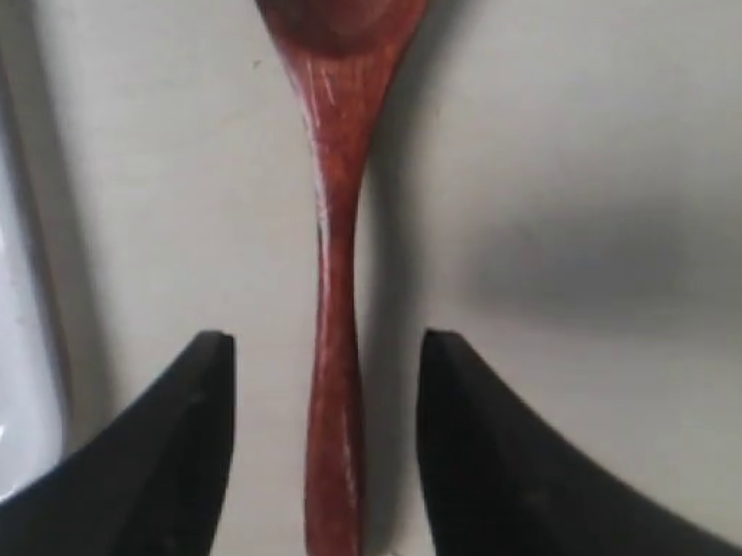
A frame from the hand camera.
Input: How much distance separates the camera from the dark reddish-brown spoon near x=338, y=165, in inches? Number only.
Output: 6
Input: Say the move that gets the fingers lined up with the dark reddish-brown spoon near x=338, y=165. Give it in inches.
Output: right: 0 / up: 1
